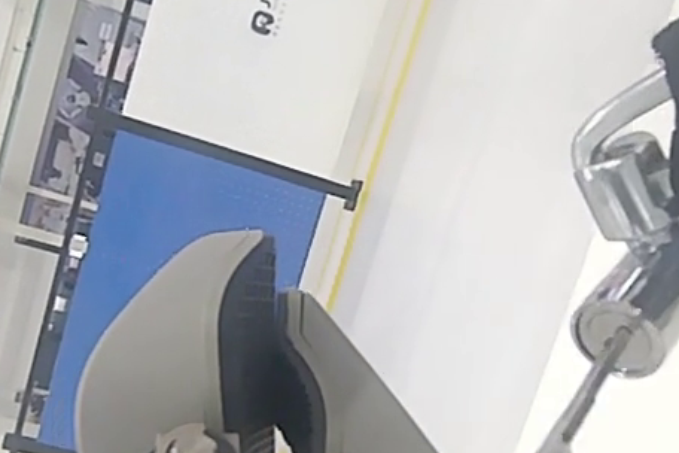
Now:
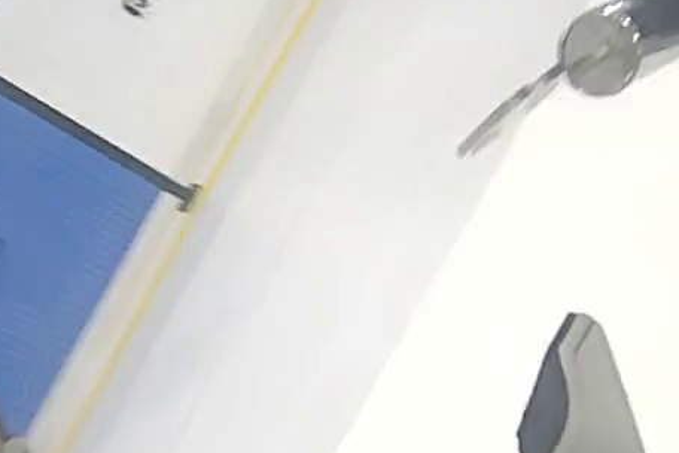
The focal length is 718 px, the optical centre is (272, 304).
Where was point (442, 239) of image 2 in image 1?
hidden
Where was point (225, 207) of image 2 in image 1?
[389, 197]
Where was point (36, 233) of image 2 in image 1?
hidden
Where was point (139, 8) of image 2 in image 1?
[267, 26]
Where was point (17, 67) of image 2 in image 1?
[170, 111]
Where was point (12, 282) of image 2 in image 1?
hidden
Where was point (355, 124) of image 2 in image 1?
[505, 82]
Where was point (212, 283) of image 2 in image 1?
[391, 274]
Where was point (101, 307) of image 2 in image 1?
hidden
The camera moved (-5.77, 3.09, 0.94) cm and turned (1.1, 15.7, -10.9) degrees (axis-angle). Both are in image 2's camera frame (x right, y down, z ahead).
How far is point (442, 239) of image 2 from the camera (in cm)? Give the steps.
Same point in image 1: hidden, so can't triangulate
Estimated depth ≈ 168.4 cm
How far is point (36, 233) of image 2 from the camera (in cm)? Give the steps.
Same point in image 1: hidden, so can't triangulate
Estimated depth ≈ 300.2 cm
